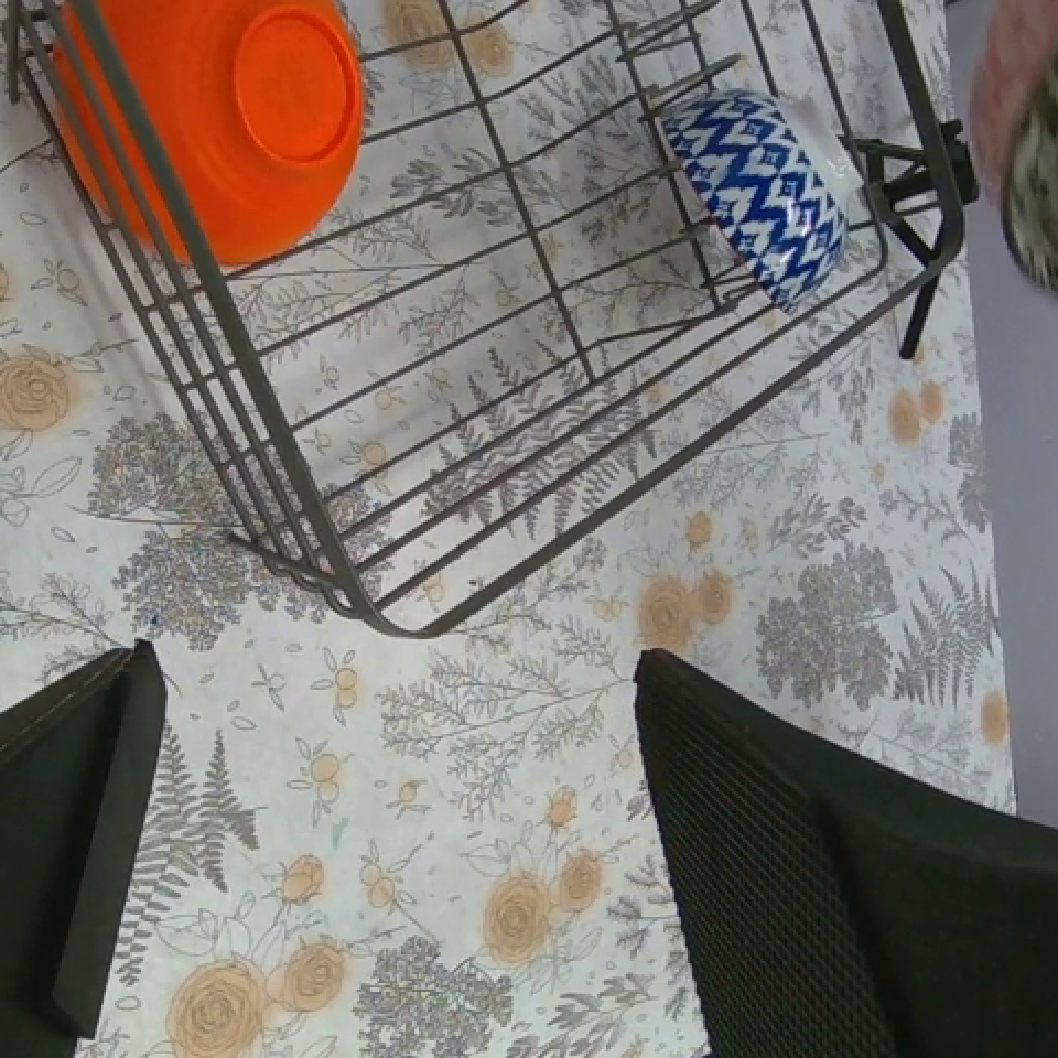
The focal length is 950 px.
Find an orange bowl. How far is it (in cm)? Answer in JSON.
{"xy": [241, 65], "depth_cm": 28.4}
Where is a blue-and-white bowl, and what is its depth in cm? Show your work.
Pixel: (774, 177)
Edges: (711, 95), (837, 263)
Size in pixels = √((837 − 711)² + (263 − 95)²) = 210 px
True size ≈ 9.6 cm
Distance = focal length × true size / size in pixels = 950 × 9.6 / 210 = 43.4 cm
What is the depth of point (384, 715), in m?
0.403
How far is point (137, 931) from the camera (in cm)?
34.0
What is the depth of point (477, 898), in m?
0.425
